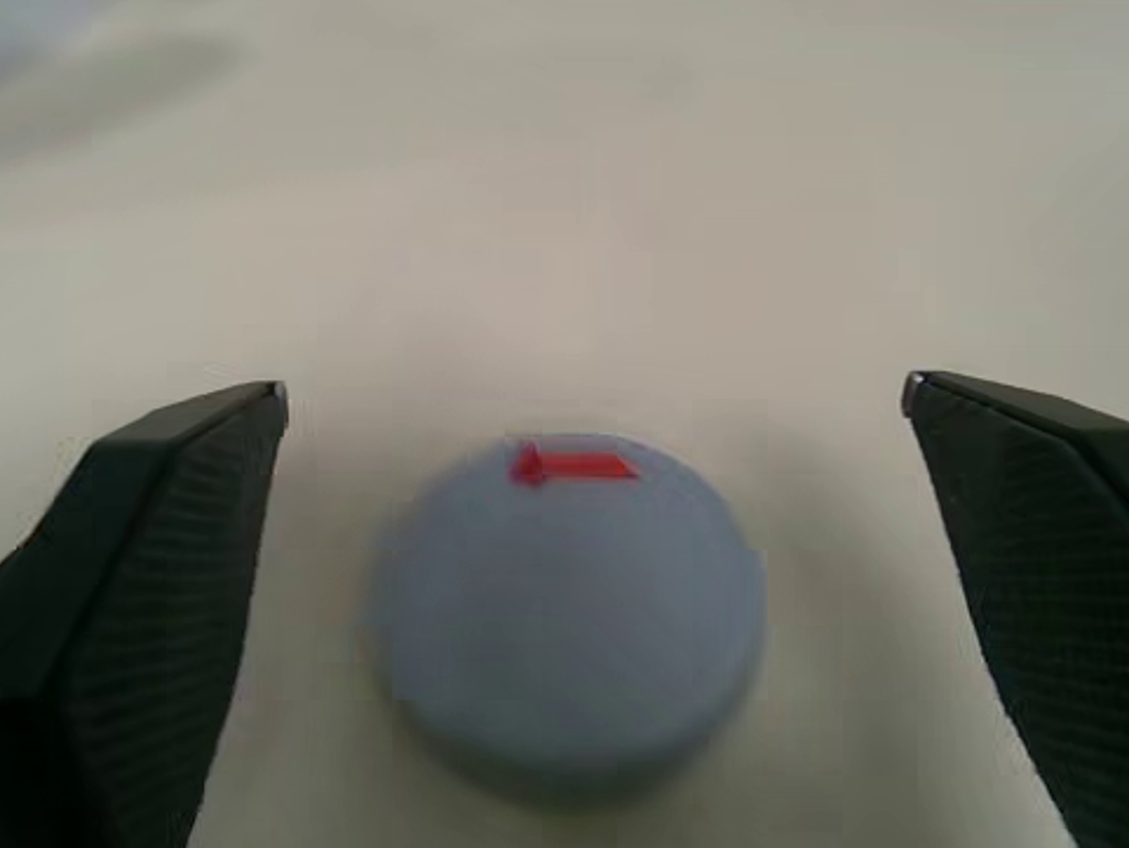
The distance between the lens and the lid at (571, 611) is 10.8 cm.
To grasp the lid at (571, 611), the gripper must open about 4.7 cm.
